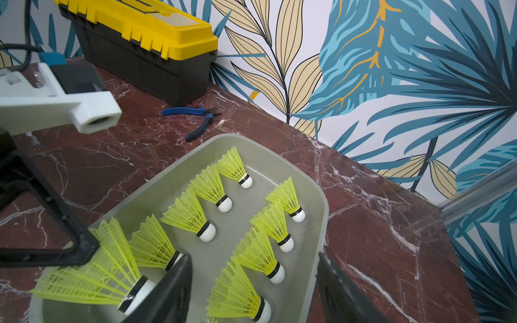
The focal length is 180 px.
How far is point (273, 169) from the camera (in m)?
0.396
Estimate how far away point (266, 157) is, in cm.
39.1
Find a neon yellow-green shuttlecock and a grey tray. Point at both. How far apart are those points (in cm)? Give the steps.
Neon yellow-green shuttlecock: pixel (184, 216), depth ≈ 26.4 cm
Grey tray: pixel (288, 296), depth ≈ 25.6 cm
Difference in the image plane ≈ 18.3 cm
Depth difference = 26.4 − 25.6 = 0.8 cm
Straight-line distance = √(difference in the image plane² + depth difference²) = √(18.3² + 0.8²) = 18.3 cm
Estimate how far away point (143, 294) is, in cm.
15.3
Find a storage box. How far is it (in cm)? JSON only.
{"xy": [140, 38], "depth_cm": 39.2}
